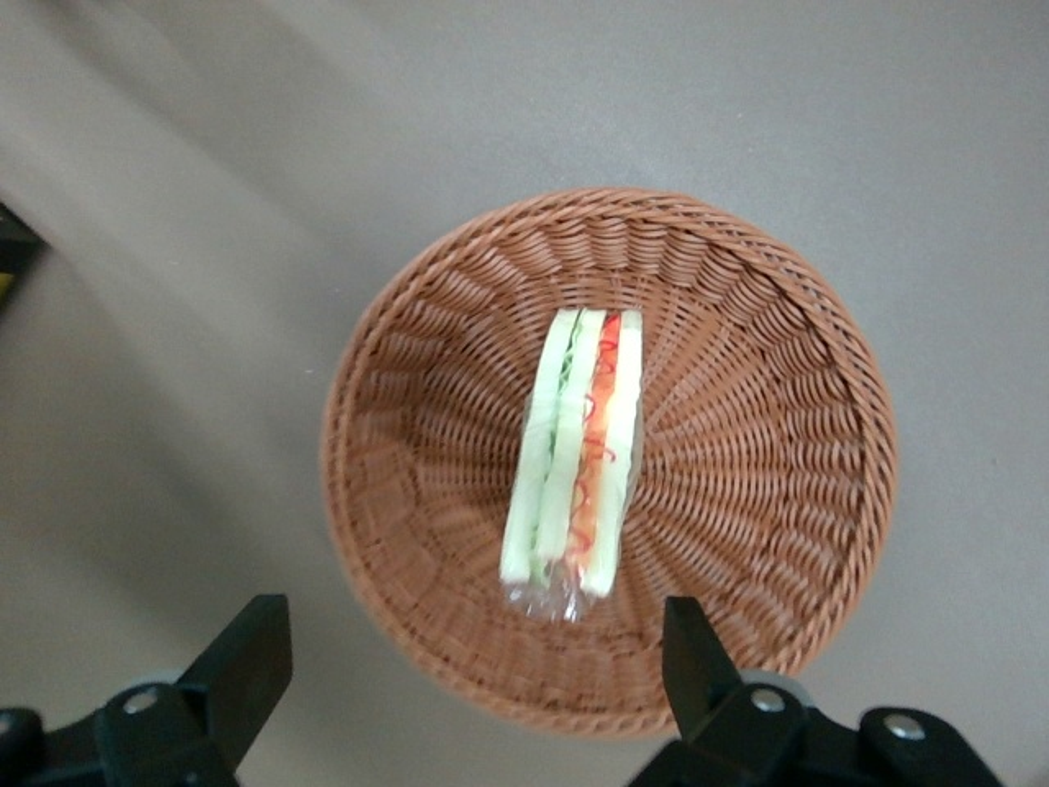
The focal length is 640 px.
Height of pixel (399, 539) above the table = 3.0 centimetres
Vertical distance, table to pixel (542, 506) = 11.4 centimetres
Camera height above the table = 37.1 centimetres
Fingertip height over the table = 22.1 centimetres
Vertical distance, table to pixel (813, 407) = 3.1 centimetres
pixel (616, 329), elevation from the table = 4.6 centimetres
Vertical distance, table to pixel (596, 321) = 3.9 centimetres
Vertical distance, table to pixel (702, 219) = 5.7 centimetres
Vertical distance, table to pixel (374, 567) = 4.9 centimetres
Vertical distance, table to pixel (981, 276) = 0.0 centimetres
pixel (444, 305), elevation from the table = 3.4 centimetres
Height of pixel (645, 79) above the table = 0.0 centimetres
